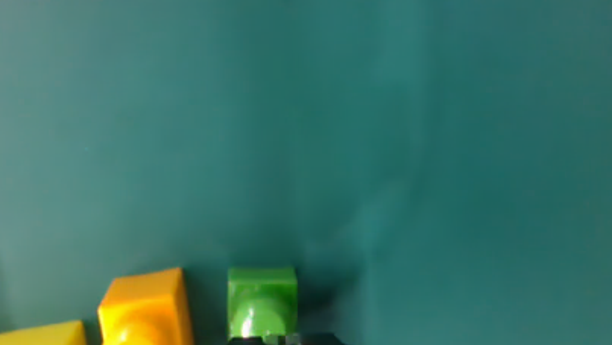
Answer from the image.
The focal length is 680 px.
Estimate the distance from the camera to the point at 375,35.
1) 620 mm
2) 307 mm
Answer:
2)
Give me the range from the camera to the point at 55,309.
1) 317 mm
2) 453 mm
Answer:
1)
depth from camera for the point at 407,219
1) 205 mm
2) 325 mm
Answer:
2)
